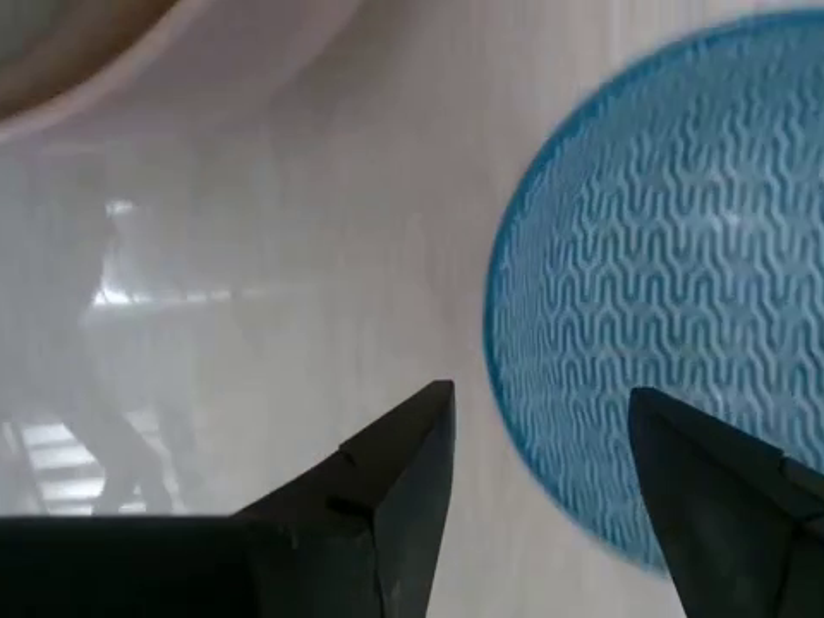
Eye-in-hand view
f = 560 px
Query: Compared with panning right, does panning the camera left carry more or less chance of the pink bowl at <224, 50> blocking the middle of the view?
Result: more
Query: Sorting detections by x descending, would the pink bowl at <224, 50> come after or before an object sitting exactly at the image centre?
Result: after
